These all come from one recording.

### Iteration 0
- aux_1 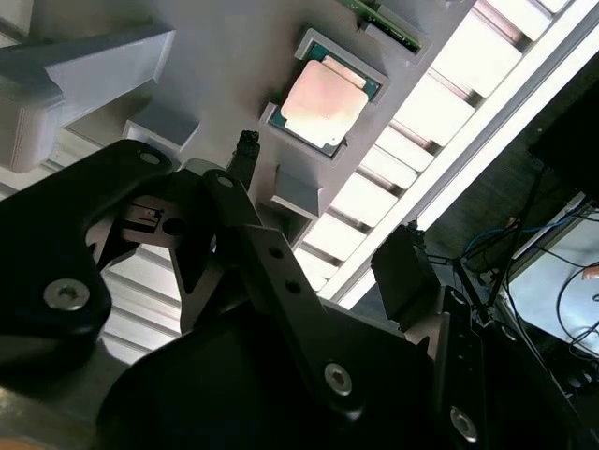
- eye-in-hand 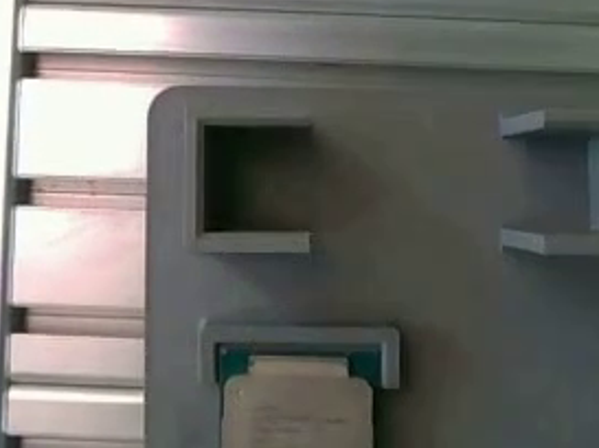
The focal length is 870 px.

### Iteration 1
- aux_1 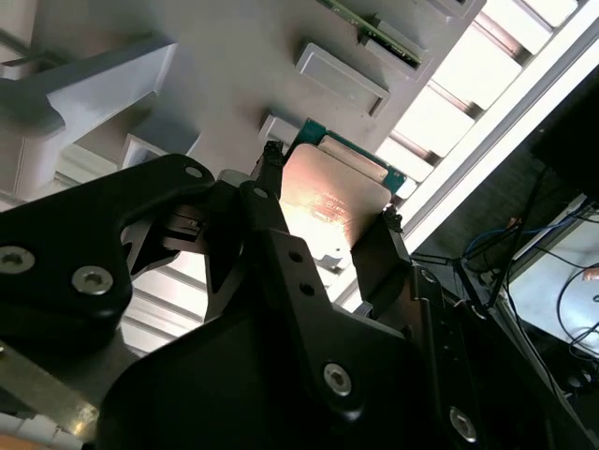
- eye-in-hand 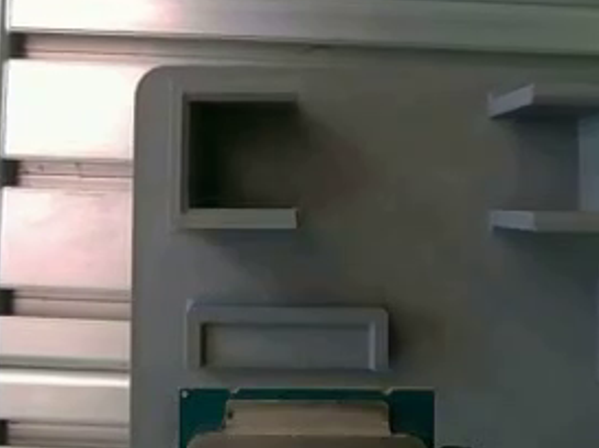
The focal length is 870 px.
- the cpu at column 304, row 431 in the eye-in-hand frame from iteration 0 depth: 25.4 centimetres.
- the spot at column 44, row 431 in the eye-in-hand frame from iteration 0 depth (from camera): 27.3 centimetres.
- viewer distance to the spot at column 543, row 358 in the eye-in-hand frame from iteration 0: 27.3 centimetres.
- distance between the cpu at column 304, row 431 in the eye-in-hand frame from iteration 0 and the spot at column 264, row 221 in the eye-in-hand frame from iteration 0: 6.2 centimetres.
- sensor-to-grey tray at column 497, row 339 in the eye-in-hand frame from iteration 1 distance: 27.0 centimetres.
